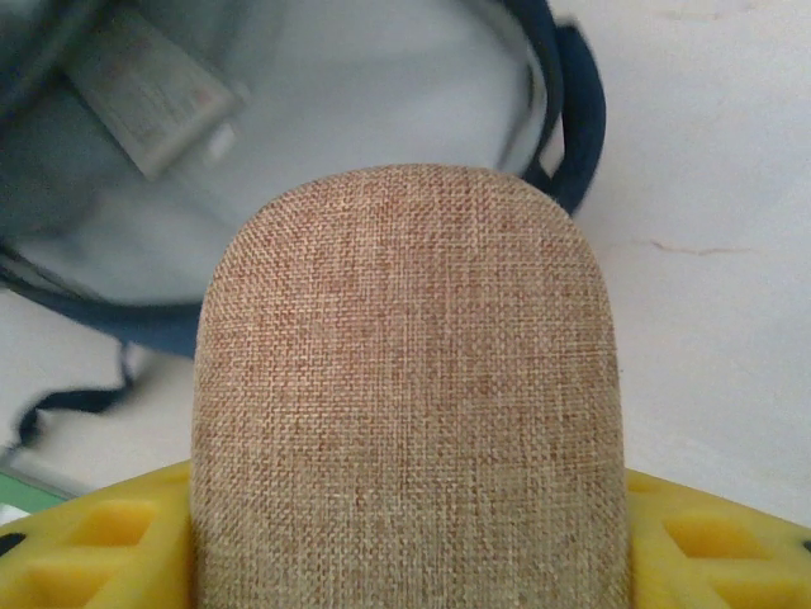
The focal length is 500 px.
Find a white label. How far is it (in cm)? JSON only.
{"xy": [153, 95], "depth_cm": 29.8}
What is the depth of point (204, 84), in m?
0.297
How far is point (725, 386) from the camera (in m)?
0.251
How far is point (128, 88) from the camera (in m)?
0.301
